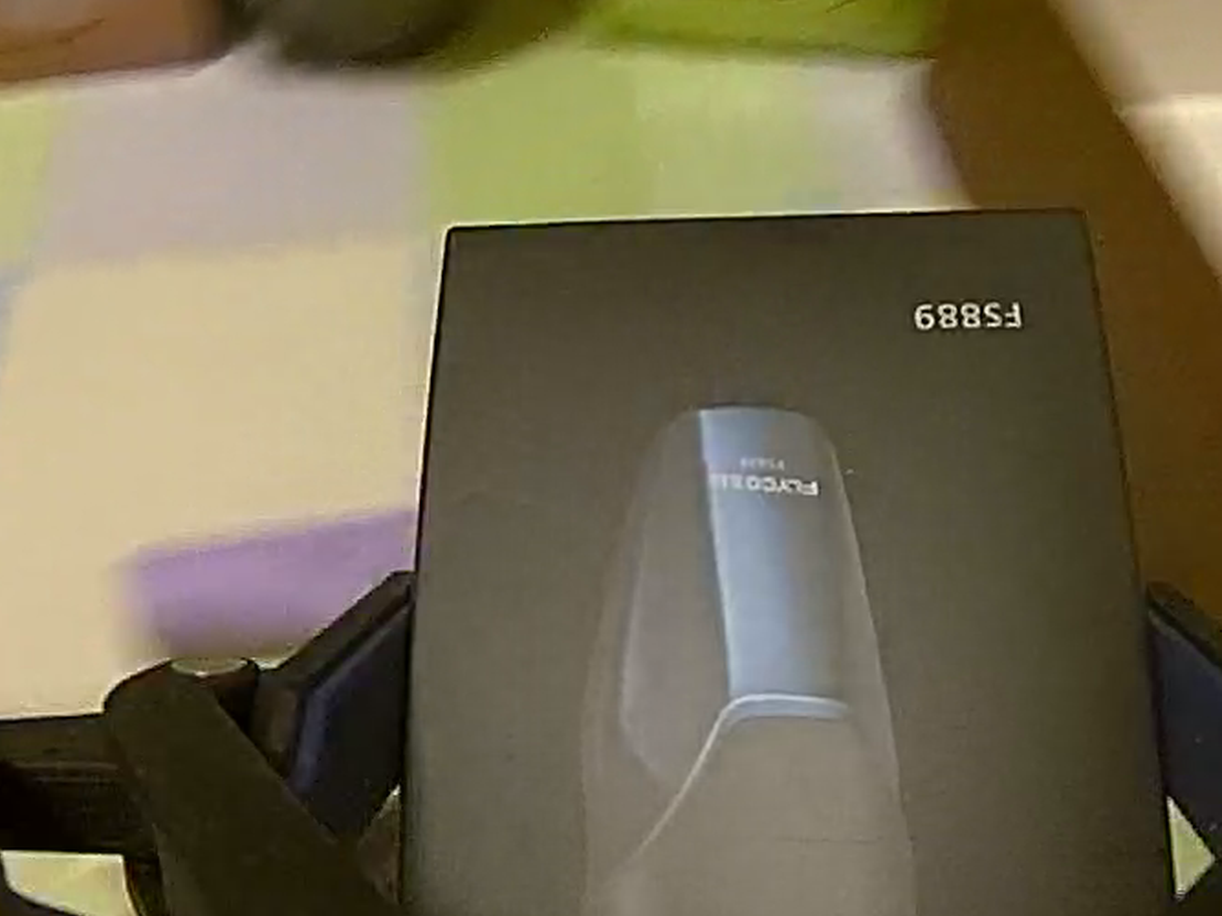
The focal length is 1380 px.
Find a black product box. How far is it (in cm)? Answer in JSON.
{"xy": [786, 621], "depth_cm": 13.3}
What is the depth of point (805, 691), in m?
0.128
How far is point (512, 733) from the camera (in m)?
0.128
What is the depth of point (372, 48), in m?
0.508
